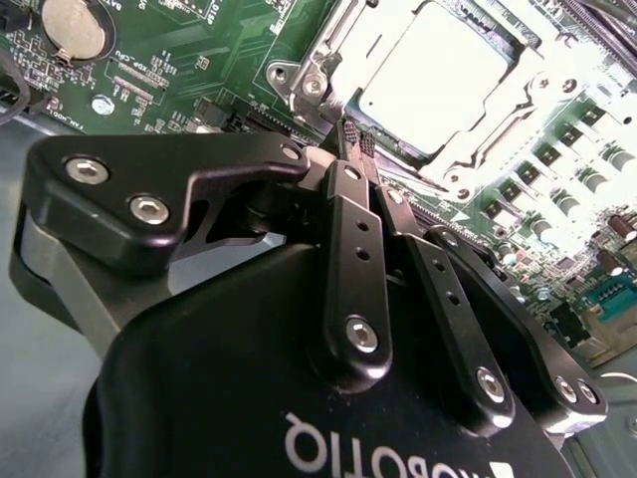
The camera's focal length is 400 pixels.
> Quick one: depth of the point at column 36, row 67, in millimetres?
144 millimeters
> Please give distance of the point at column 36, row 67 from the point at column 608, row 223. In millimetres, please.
252 millimeters
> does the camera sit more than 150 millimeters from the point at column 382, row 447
No
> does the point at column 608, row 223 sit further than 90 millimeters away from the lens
Yes
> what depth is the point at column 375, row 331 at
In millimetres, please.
73 millimeters
